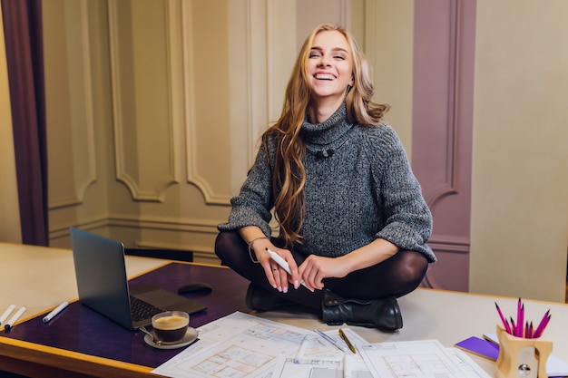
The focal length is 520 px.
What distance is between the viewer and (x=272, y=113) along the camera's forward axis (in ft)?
9.29

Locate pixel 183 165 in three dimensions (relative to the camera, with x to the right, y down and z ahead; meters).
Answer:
(-0.60, -0.14, 3.11)

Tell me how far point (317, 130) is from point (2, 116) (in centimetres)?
178

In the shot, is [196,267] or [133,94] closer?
[196,267]

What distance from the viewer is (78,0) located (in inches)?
120

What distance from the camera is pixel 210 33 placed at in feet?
9.59

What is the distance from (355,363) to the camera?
40.5 inches

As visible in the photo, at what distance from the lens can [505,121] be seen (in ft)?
7.85

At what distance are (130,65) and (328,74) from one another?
80.3 inches

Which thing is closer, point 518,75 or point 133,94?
point 518,75

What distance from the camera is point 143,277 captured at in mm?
1654

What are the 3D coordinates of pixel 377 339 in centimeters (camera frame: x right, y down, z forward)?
(21, 34, 116)

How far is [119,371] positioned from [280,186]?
27.5 inches

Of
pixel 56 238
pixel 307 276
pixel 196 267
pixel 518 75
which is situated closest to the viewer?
pixel 307 276

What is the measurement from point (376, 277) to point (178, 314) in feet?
1.53

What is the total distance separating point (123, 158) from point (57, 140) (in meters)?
0.44

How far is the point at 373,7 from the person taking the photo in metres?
2.53

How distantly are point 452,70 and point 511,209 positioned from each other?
708 mm

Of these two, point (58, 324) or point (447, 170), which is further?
point (447, 170)

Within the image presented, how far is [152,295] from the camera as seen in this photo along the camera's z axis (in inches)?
57.2

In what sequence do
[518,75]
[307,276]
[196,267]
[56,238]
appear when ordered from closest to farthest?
[307,276] → [196,267] → [518,75] → [56,238]

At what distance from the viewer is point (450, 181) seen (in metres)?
2.51

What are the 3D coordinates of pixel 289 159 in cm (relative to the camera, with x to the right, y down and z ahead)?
(2, -9, 149)
